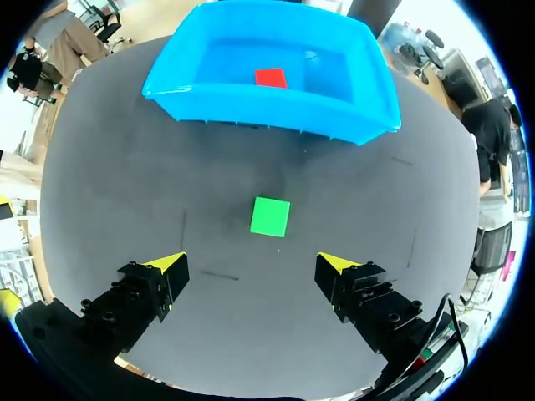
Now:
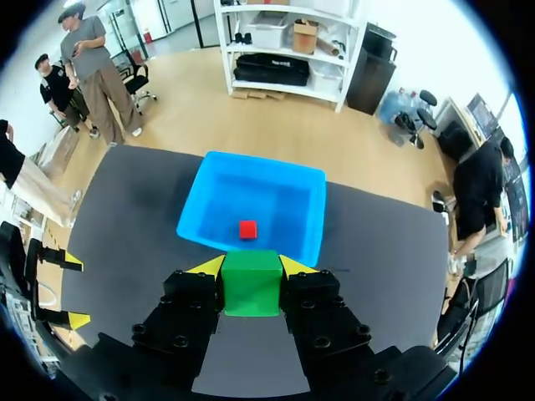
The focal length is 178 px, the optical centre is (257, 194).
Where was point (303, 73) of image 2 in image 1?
out of view
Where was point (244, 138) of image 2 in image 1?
hidden
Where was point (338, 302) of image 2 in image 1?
on the gripper
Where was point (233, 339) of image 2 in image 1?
[258, 289]
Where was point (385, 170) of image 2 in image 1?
hidden
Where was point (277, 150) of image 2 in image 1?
hidden
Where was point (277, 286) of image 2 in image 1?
moved
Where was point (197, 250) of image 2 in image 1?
[182, 134]
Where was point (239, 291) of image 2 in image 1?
moved
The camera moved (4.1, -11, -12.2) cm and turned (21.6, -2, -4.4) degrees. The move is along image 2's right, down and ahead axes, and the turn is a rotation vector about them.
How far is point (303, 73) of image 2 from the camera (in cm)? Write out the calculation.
In image 1: out of view, so can't triangulate
Depth ≈ 130.9 cm
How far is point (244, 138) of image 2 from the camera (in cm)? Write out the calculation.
In image 1: hidden, so can't triangulate
Depth ≈ 136.1 cm
